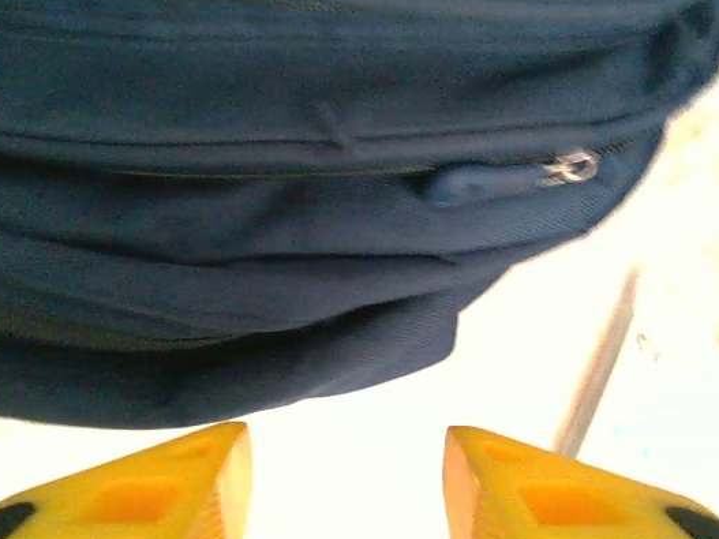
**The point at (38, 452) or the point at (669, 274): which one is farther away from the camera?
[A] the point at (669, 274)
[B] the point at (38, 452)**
A

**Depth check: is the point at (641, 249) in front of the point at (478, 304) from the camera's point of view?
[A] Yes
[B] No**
B

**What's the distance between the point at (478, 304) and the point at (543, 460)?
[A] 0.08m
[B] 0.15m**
B

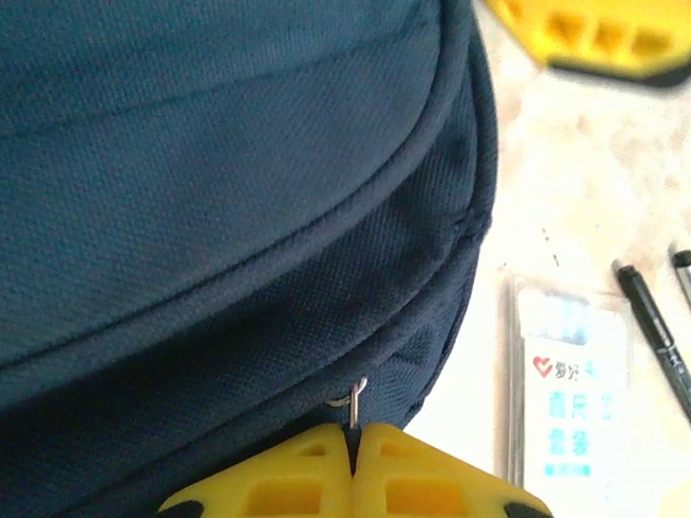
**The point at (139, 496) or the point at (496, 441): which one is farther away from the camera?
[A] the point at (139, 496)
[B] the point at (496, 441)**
B

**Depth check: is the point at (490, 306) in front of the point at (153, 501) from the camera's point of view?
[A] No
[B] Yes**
A

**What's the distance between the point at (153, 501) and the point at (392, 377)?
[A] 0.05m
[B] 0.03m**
A

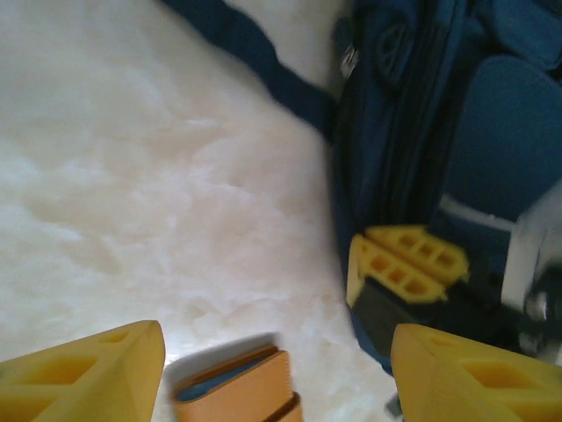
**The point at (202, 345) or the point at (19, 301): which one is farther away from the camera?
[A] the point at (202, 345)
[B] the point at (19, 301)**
A

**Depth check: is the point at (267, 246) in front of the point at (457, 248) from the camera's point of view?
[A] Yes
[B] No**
B

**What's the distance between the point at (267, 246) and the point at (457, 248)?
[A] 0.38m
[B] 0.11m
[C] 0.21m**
B

